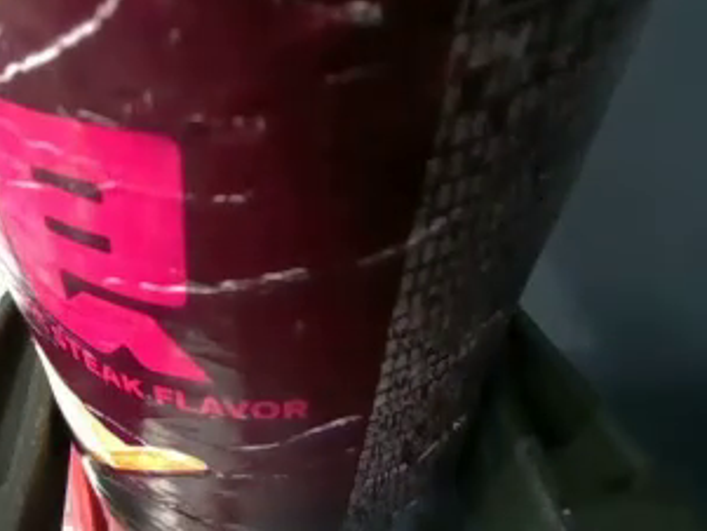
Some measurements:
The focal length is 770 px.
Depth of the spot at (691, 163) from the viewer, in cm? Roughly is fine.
24
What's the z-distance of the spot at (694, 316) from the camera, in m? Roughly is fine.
0.21
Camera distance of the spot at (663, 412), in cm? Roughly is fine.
20
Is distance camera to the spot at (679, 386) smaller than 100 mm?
No
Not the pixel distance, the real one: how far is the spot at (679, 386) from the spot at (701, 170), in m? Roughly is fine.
0.07
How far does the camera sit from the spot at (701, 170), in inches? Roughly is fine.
9
